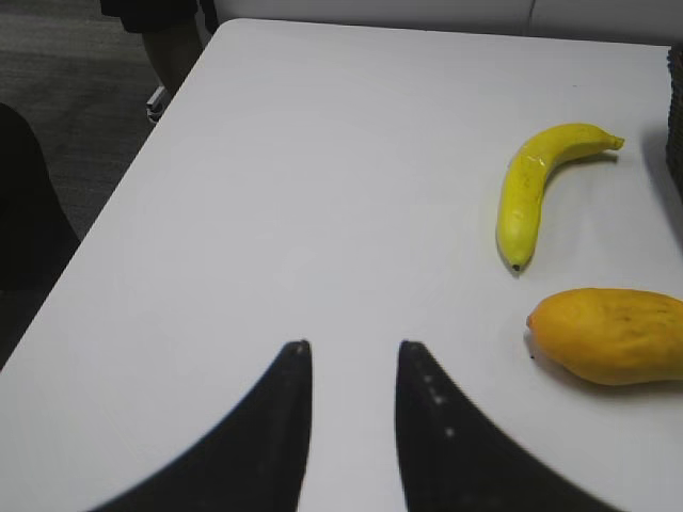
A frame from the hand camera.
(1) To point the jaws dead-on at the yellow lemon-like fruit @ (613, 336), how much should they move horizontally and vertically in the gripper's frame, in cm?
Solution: 14.8 cm right; 8.2 cm down
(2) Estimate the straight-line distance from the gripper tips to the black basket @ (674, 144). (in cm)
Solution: 41.0 cm
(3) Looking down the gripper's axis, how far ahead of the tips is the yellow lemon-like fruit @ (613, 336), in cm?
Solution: 15.9 cm
